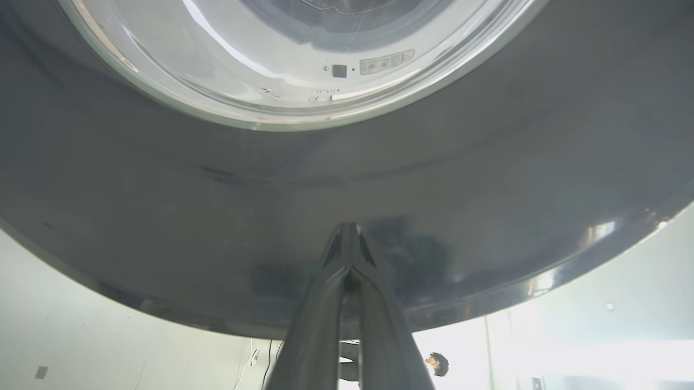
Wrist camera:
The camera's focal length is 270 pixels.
Please determine how far apart pixel [55, 306] and pixel [76, 372] are. I need it in centimetres.
15.1 cm
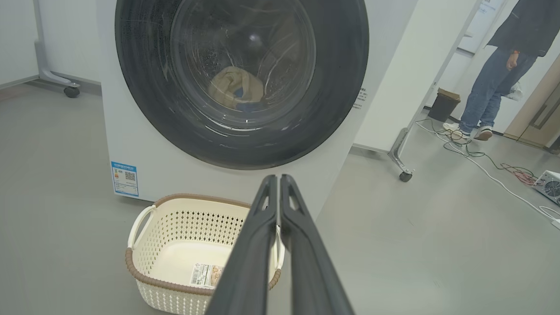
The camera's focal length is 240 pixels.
Please determine how far apart pixel [158, 113] and pixel [209, 200] are. I need it in centimetres.
23.0 cm
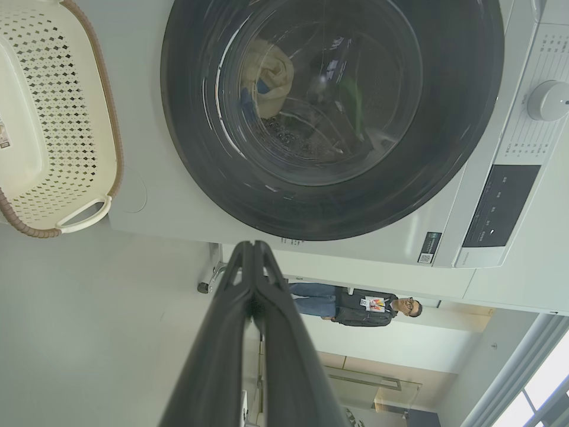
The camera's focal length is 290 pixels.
Please determine how far apart pixel [45, 75] and pixel [321, 32] are. I need it in centimetres.
43.3 cm
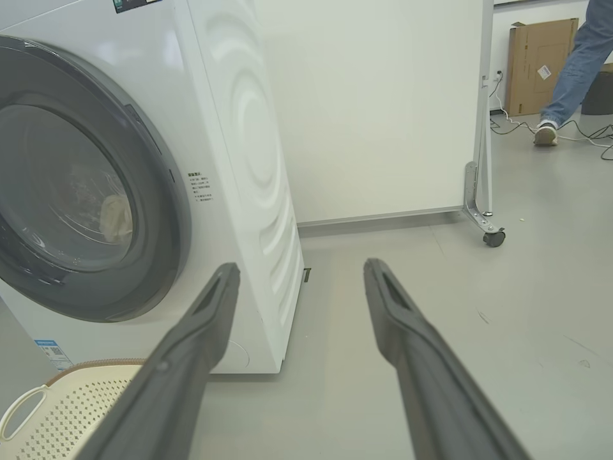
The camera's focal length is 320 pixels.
Please determine how far apart pixel [255, 364] and pixel [28, 327] are. I need it in centimetres.
52.1 cm
